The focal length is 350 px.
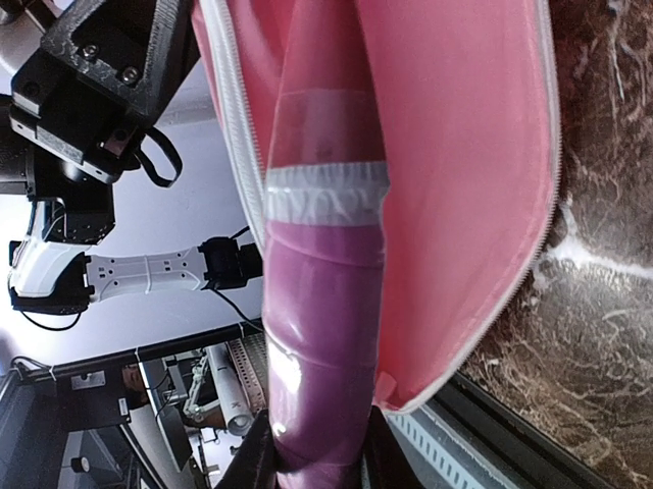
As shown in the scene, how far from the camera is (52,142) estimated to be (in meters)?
0.114

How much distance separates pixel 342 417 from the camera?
64mm

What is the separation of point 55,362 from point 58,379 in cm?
5.2

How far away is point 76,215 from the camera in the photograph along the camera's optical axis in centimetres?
23.7

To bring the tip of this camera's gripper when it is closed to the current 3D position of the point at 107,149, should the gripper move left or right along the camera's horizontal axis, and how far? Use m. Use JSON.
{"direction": "left", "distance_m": 0.091}

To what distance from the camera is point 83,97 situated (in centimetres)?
11.1

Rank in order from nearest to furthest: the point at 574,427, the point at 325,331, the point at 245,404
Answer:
the point at 325,331, the point at 574,427, the point at 245,404

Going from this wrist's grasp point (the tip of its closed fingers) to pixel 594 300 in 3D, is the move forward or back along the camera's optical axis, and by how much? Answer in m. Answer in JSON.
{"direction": "forward", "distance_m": 0.030}

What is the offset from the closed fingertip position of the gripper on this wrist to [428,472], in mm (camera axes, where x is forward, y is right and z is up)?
(192, 110, -174)

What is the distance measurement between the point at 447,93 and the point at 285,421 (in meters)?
0.147

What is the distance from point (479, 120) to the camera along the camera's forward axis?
13.9cm

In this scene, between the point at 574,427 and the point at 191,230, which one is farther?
the point at 191,230

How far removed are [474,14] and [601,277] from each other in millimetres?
129

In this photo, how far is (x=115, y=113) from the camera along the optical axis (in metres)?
0.122

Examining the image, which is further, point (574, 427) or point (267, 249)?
point (574, 427)

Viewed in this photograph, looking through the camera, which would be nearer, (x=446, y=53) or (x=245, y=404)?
(x=446, y=53)

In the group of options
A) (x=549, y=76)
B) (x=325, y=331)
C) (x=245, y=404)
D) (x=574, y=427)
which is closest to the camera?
(x=325, y=331)

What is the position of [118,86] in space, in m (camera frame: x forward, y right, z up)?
(0.111, -0.077, 0.062)

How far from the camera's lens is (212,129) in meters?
0.719

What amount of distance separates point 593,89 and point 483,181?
0.068m

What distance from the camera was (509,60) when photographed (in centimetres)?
12.0

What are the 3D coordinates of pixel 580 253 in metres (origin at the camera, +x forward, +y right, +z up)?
(0.128, 0.119, -0.004)

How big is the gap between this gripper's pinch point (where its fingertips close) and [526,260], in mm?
126

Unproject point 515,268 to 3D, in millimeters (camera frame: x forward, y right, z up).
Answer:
(154, 99, -12)

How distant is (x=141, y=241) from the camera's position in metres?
0.723

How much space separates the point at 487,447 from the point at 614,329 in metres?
0.143

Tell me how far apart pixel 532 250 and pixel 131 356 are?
34.92 inches
